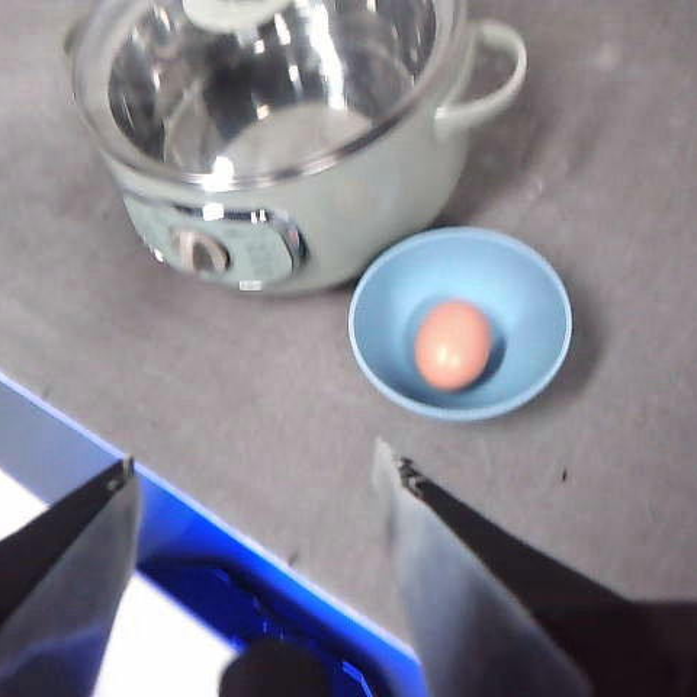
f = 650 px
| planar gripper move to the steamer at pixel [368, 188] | right: 6 cm, then up: 2 cm |
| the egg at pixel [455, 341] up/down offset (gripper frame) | down: 6 cm |
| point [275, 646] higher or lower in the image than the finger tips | lower |
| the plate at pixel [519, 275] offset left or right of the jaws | right: 15 cm |
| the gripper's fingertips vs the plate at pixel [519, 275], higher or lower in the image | lower |
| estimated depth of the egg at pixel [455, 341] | 38 cm |
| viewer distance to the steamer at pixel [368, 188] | 36 cm |
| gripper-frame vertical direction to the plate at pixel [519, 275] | down |
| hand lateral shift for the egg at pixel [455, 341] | right: 11 cm |
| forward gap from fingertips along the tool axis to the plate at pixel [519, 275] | 26 cm |
